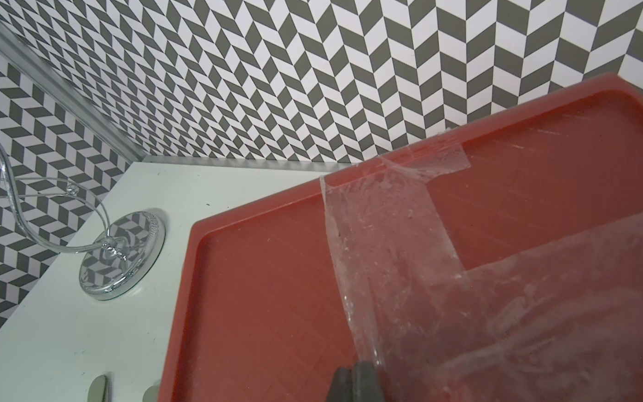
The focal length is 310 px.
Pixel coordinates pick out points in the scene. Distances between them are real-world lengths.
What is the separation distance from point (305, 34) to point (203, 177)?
0.36 meters

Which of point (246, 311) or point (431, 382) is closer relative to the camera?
point (431, 382)

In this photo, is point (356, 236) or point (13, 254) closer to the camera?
point (356, 236)

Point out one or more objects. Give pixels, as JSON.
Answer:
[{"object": "chrome wire stand", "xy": [120, 253]}]

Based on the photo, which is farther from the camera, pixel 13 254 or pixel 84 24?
pixel 13 254

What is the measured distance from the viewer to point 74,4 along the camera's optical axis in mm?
479

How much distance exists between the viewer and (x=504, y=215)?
0.12m

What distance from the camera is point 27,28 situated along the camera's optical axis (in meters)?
0.57

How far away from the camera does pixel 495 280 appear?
0.330 feet

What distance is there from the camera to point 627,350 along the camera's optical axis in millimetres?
81

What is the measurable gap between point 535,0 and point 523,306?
12.88 inches

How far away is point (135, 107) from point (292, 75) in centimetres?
41.3

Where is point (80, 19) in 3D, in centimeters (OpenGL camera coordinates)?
(-39.4, 27.7, -50.3)

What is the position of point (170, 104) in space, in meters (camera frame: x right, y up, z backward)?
(-0.298, 0.178, -0.608)

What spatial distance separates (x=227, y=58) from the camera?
47.1cm

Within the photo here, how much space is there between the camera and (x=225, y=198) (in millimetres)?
581

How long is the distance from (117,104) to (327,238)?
738 mm

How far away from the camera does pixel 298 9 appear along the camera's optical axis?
0.38 m
